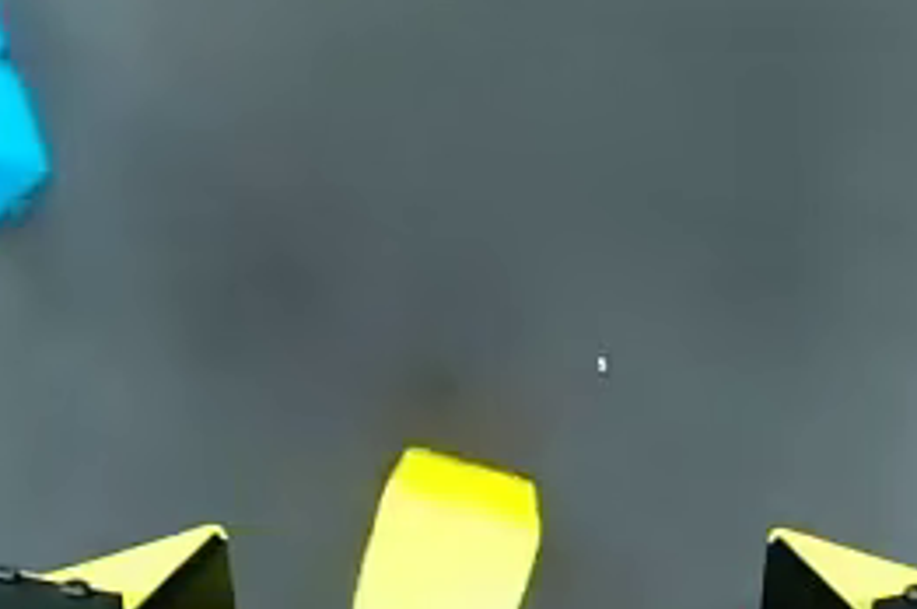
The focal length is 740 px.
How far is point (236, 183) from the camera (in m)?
0.163
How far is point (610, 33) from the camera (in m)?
0.162
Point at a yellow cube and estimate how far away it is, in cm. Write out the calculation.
Pixel: (446, 568)
Opposite edges: (373, 533), (525, 576)
Span in the image = √((525 - 373)² + (576 - 533)²) = 158 px
Actual span ≈ 2.9 cm
Depth = focal length × actual span / span in the image = 740 × 2.9 / 158 = 13.6 cm
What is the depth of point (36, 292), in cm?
16.4
